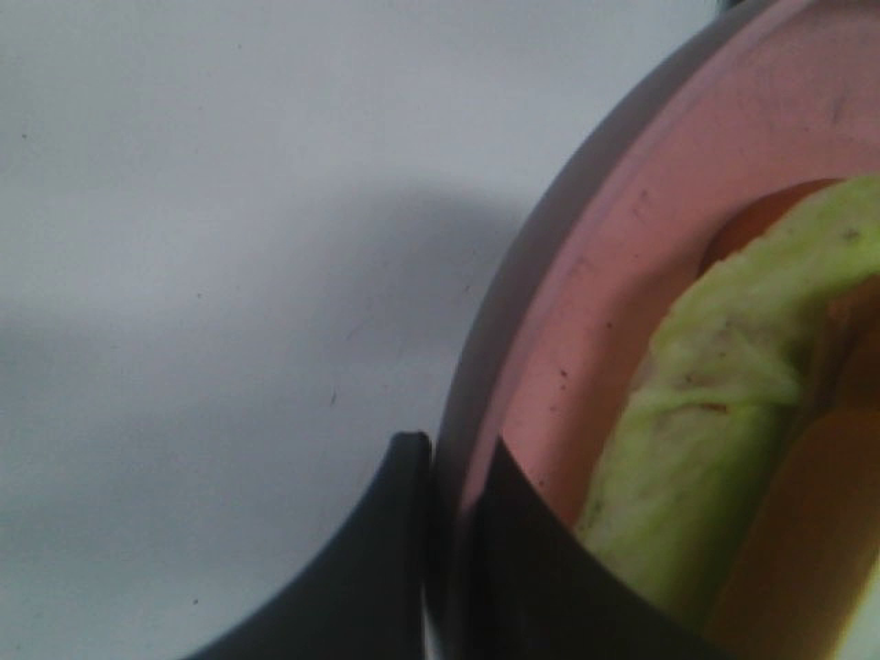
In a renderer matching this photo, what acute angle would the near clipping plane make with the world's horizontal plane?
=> 38 degrees
